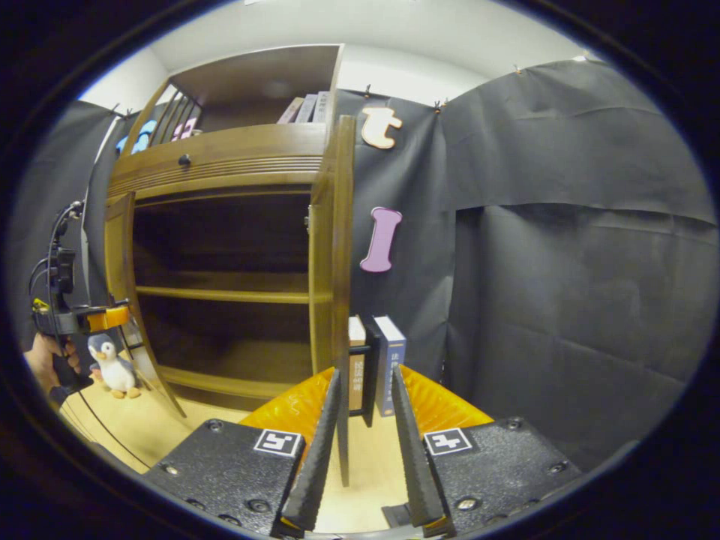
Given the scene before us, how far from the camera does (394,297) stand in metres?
1.208

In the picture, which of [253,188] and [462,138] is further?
[462,138]

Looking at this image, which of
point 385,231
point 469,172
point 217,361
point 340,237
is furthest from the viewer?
point 385,231

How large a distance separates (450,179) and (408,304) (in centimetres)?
77.2

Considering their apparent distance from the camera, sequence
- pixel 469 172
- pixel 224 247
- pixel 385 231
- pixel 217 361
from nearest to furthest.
pixel 217 361 < pixel 224 247 < pixel 469 172 < pixel 385 231

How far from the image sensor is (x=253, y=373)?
1.941 feet

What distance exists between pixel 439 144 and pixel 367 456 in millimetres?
1575

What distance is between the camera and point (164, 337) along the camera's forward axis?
1.991 feet

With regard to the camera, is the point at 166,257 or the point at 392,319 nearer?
the point at 166,257

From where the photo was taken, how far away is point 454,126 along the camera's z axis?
3.242 feet

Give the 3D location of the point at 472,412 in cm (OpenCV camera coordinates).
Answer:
(5.1, 7.3, 8.1)

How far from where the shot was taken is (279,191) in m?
0.416

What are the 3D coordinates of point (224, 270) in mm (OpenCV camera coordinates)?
(-460, -1, 723)

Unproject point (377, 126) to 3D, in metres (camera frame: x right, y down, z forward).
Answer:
(0.089, -0.856, 1.048)

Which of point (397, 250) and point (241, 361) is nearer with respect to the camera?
point (241, 361)

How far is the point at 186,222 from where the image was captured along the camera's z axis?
2.184 feet

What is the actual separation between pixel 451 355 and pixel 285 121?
141.5cm

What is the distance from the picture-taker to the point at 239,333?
788 mm

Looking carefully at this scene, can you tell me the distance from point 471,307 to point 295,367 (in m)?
0.806

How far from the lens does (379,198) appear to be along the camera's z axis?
3.639 ft

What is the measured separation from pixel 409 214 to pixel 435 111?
32.40 inches

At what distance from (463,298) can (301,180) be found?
98.0 cm

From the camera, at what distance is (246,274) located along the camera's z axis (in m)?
0.651
